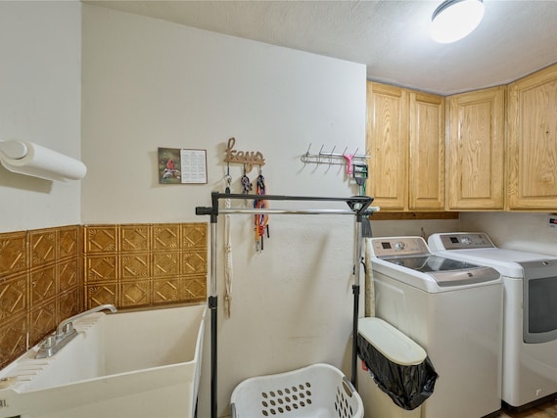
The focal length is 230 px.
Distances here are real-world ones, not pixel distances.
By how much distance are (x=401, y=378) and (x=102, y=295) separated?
1539 mm

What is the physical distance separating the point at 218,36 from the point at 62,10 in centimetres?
67

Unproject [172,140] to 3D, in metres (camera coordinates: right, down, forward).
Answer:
(-0.56, -0.36, 1.24)

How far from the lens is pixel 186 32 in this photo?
1.27 m

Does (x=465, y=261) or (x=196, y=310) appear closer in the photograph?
(x=196, y=310)

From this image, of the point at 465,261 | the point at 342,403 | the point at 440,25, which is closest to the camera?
the point at 440,25

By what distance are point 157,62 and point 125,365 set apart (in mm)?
1496

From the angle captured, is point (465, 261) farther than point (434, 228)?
No

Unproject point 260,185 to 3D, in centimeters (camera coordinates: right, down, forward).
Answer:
(-10, -14, 132)

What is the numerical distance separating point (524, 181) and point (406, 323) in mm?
1342

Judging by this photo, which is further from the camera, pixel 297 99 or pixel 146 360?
pixel 297 99

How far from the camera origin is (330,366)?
1419 millimetres

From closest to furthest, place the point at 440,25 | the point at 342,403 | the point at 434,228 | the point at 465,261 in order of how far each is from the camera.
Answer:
the point at 440,25 < the point at 342,403 < the point at 465,261 < the point at 434,228

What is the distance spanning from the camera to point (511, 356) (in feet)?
4.43

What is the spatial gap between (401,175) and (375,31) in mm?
969

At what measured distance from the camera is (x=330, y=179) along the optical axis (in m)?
1.50

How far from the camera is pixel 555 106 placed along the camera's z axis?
1.42 meters

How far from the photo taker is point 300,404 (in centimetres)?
135

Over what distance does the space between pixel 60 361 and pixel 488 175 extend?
106 inches

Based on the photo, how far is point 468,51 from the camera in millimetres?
1373

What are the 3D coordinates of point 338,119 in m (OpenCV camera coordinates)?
(0.40, -0.59, 1.51)

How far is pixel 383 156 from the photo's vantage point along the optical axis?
1.68 meters

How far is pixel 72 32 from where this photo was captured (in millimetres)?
1081
